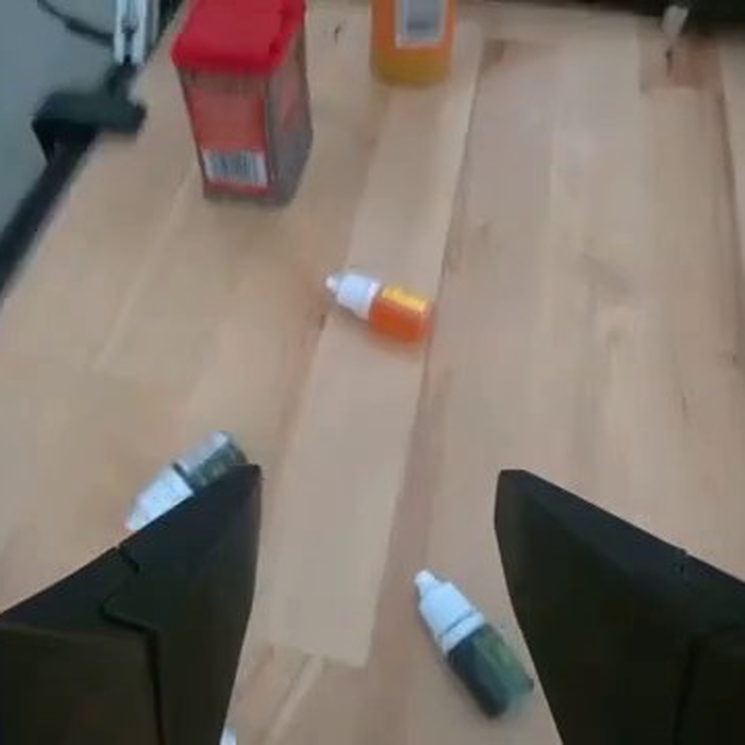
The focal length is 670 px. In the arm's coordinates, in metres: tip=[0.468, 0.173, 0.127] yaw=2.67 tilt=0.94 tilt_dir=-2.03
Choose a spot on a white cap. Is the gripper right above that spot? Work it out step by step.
White cap: pixel (452, 617)
Where the gripper would land: (372, 656)
Error right in the picture ≈ 0.025 m
Error up in the picture ≈ 0.010 m
Picture right, in the arm's axes = (cos(yaw), sin(yaw)) = (cos(2.67), sin(2.67)) = (-0.891, 0.454)
Picture up, in the arm's axes = (-sin(yaw), cos(yaw)) = (-0.454, -0.891)
Move = error right × picture right + error up × picture up = 0.025 × (-0.891, 0.454) + 0.010 × (-0.454, -0.891) = (-0.027, 0.002) m
New position = tip + move = (0.468, 0.173) + (-0.027, 0.002) = (0.441, 0.175) m
Distance to move = √((-0.027)² + 0.002²) = 0.027 m
Lined up (within 0.02 m)? 0.027 ≥ 0.02, so no
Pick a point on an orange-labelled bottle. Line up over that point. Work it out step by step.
Orange-labelled bottle: pixel (388, 307)
Where the gripper would land: (372, 656)
Error right in the picture ≈ 0.010 m
Error up in the picture ≈ 0.134 m
Picture right, in the arm's axes = (cos(yaw), sin(yaw)) = (cos(2.67), sin(2.67)) = (-0.891, 0.454)
Picture up, in the arm's axes = (-sin(yaw), cos(yaw)) = (-0.454, -0.891)
Move = error right × picture right + error up × picture up = 0.010 × (-0.891, 0.454) + 0.134 × (-0.454, -0.891) = (-0.070, -0.115) m
New position = tip + move = (0.468, 0.173) + (-0.070, -0.115) = (0.398, 0.058) m
Distance to move = √((-0.070)² + (-0.115)²) = 0.135 m
Lined up before moving (within 0.02 m)? 0.135 ≥ 0.02, so no
